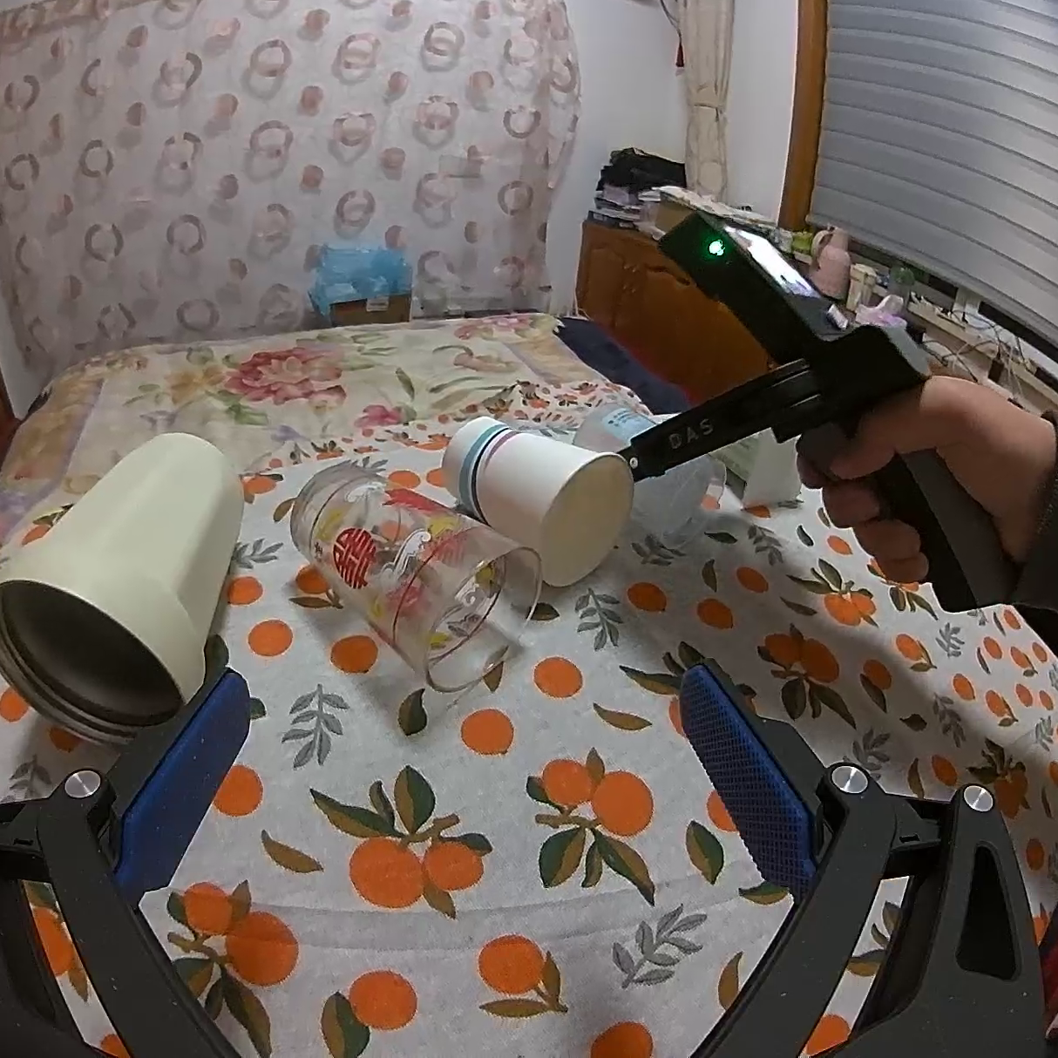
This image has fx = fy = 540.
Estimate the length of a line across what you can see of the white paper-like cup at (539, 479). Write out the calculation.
True size ~ 10.0 cm
Opposite edges: (474, 419), (612, 546)
Apparent size = sqrt((612 - 474)**2 + (546 - 419)**2) = 188 px
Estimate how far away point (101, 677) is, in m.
0.19
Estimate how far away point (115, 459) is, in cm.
76.0
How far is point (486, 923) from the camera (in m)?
0.14
